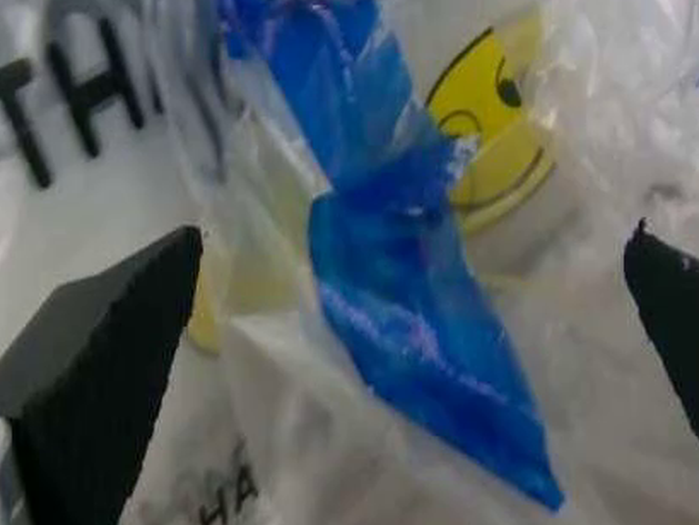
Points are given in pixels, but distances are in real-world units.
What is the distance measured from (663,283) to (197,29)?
0.537 feet

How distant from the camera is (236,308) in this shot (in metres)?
0.22

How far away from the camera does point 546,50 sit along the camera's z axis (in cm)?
24.3

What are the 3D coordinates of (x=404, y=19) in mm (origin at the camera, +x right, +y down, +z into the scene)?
(22, -72, 216)

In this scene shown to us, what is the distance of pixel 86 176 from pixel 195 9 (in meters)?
0.06

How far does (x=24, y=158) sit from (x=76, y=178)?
0.59 inches

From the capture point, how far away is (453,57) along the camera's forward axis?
0.748 ft

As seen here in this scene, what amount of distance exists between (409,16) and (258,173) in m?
0.07

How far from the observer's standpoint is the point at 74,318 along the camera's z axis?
0.09m

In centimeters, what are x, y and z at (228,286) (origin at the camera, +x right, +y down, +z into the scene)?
(-4.7, 0.7, 21.8)

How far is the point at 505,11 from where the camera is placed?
0.23 m

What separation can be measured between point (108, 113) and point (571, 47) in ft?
0.64

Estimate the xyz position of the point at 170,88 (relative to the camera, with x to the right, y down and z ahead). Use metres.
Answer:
(-0.063, -0.046, 0.196)

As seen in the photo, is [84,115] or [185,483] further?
[185,483]

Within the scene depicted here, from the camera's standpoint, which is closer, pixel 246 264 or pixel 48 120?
pixel 48 120

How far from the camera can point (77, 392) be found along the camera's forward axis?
8.4cm

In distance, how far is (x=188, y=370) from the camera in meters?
0.22

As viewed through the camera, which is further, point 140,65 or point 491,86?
point 491,86

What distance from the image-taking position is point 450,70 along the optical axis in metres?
0.23

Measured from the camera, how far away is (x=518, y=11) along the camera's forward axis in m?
0.23

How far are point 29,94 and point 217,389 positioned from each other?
105mm
